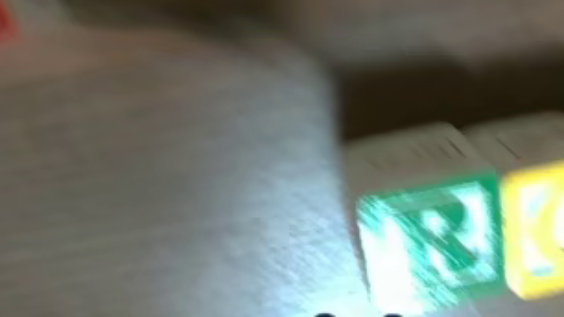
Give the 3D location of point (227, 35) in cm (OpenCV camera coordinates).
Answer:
(-1.2, -2.8, 13.8)

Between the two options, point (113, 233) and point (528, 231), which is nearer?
point (528, 231)

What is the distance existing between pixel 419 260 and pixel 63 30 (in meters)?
0.092

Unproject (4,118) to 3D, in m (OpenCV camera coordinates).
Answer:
(-0.062, -0.009, 0.143)

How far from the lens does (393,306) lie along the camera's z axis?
0.132 meters

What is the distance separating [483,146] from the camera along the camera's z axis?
134 mm

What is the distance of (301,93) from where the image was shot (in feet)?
0.470

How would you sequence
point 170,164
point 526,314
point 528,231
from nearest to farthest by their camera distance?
point 528,231 → point 170,164 → point 526,314

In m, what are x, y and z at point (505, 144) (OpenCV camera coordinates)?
(0.052, -0.003, 0.133)

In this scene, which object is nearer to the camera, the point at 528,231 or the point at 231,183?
the point at 528,231

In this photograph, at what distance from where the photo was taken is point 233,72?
14.1 centimetres

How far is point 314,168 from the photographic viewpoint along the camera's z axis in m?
0.150

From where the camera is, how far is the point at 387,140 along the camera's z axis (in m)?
0.145

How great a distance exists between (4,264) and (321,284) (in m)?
0.079

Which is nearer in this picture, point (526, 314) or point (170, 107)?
point (170, 107)

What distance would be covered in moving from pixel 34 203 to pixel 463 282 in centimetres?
10.2

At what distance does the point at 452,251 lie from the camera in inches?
4.94

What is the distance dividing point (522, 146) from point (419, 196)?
3.0 cm

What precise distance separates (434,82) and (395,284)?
0.050 meters

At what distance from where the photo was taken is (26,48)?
13.7 centimetres

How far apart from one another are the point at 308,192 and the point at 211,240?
2.8 cm

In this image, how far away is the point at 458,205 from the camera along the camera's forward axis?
4.79 inches

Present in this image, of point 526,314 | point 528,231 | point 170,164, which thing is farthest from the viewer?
point 526,314
